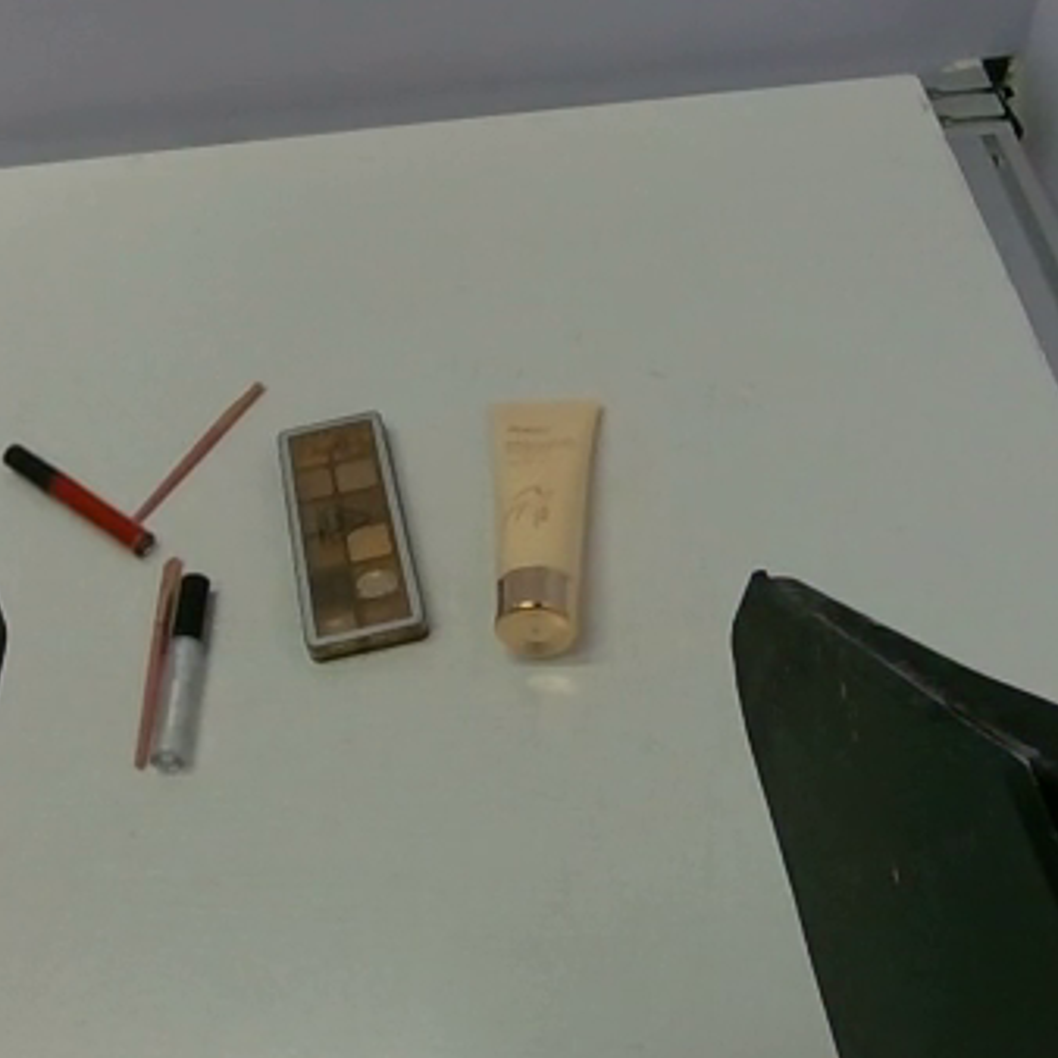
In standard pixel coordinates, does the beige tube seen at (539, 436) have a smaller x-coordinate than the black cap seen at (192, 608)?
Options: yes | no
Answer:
no
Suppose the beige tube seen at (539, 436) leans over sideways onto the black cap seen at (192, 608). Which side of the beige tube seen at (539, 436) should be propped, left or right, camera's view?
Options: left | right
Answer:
left
